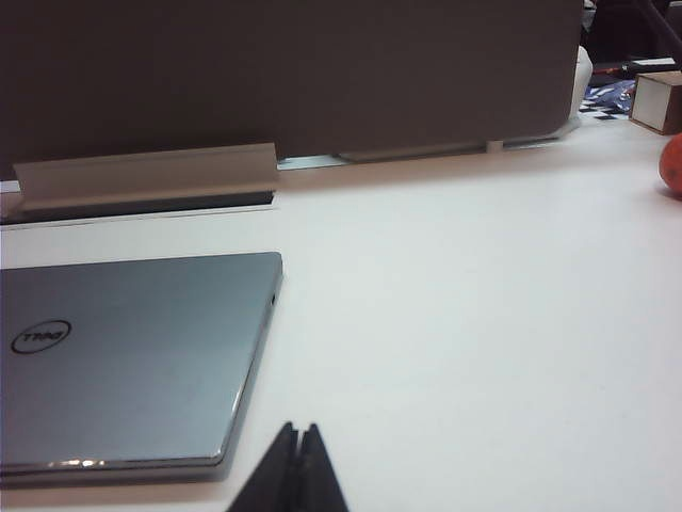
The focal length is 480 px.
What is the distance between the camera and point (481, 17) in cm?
61.3

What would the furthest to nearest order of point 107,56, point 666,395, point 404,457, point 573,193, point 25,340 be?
point 107,56, point 573,193, point 25,340, point 666,395, point 404,457

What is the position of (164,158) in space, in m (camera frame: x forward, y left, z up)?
(0.671, 0.252, 0.132)

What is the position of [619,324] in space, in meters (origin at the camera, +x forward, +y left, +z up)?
(0.347, -0.194, -0.050)

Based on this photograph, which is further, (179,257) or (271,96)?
(271,96)

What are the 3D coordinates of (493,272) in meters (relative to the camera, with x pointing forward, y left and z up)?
(0.423, -0.128, -0.016)

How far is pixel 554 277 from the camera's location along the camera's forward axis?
0.41 m

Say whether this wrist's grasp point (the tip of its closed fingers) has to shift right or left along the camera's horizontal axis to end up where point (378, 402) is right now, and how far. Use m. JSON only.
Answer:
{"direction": "right", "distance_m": 0.029}

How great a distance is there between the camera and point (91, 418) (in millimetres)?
281

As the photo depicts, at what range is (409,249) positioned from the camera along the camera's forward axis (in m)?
0.47

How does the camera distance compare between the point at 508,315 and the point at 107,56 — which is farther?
the point at 107,56

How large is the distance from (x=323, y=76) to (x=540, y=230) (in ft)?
1.15

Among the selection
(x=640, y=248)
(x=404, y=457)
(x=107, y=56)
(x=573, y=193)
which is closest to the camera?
(x=404, y=457)

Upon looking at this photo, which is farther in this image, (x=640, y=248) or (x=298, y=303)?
(x=640, y=248)

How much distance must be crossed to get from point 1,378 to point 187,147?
0.44 m

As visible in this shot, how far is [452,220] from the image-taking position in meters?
0.52

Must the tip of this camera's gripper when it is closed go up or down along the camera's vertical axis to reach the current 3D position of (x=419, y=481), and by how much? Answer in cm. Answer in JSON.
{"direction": "down", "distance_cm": 7.9}

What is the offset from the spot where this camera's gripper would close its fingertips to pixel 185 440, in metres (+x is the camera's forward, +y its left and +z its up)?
(0.166, 0.078, -0.062)

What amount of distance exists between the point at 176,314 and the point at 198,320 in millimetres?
22

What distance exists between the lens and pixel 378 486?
0.817 feet

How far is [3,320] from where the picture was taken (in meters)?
0.38

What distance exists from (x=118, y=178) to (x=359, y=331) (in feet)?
1.60

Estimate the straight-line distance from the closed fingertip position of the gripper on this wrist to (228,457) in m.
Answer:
0.19

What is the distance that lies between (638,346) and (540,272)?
0.347 feet

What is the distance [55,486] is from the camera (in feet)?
0.87

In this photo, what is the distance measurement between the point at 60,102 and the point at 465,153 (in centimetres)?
57.3

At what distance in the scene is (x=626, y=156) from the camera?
656 mm
